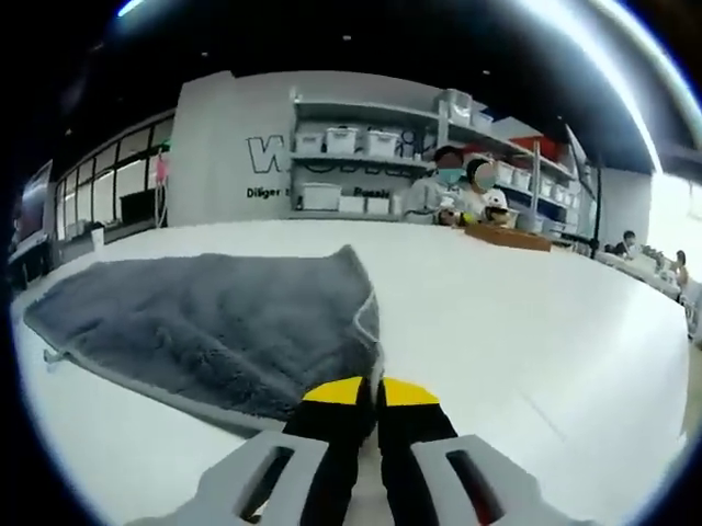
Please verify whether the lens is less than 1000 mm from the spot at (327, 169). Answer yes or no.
no

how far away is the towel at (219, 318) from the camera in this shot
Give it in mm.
185 mm

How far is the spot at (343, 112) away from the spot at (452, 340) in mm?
2561 mm

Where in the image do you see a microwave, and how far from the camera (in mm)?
no microwave in view

